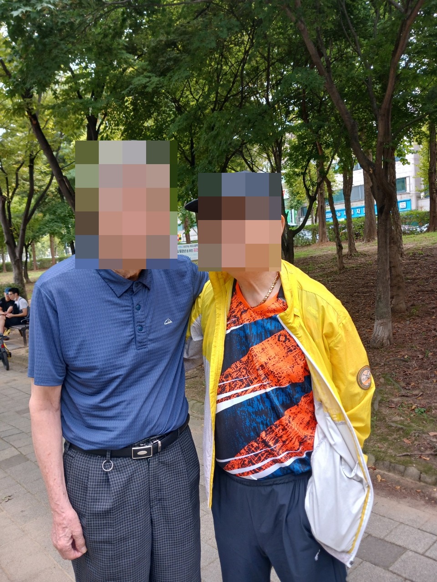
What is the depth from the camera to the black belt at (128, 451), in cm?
125.0
